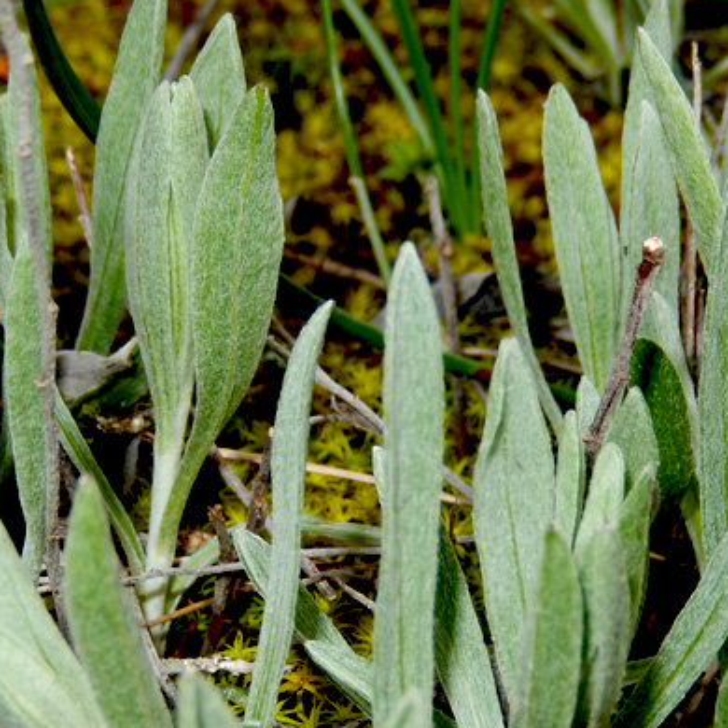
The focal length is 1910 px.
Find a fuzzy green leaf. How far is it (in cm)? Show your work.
Pixel: (409, 488)
Opposite edges: (379, 727), (413, 249)
Size in pixels = √((413 - 379)² + (727 - 249)²) = 479 px
True size ≈ 3.4 cm
Distance from the camera = focal length · true size / size in pixels = 1910 · 3.4 / 479 = 13.6 cm
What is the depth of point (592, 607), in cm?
13.1
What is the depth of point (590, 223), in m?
0.17
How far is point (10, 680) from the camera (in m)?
0.14
